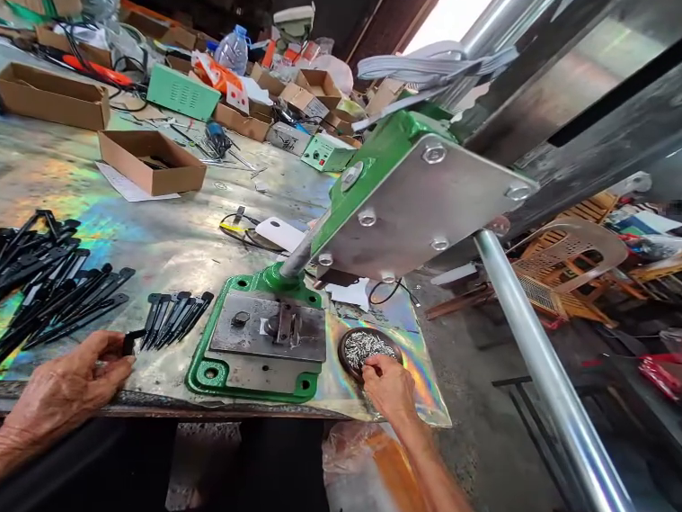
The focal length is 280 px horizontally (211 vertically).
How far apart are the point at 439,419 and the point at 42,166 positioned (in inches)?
33.17

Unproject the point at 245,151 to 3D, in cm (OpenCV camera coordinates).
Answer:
(-27.2, -39.2, 80.1)

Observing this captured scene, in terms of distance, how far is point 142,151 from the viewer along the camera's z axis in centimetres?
54.4

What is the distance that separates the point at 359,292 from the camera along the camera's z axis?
1.845ft

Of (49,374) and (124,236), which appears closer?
(49,374)

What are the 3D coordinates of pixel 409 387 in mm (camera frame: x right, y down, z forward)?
(86, 224, 361)

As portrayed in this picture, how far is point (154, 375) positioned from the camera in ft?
0.976

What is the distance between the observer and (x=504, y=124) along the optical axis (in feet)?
0.446

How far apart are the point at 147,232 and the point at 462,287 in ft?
6.451

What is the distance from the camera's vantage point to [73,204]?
0.406 metres

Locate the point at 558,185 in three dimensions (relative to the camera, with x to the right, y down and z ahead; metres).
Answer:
(0.901, -0.389, 1.306)

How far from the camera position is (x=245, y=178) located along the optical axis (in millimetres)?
700

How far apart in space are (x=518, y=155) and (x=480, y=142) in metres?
0.022

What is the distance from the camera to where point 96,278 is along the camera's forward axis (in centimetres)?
34.0

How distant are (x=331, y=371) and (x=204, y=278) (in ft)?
0.892

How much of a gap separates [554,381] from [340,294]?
0.383 meters

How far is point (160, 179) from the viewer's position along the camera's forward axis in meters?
0.472

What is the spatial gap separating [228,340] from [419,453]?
25.9 cm

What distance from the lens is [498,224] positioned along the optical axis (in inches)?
9.71
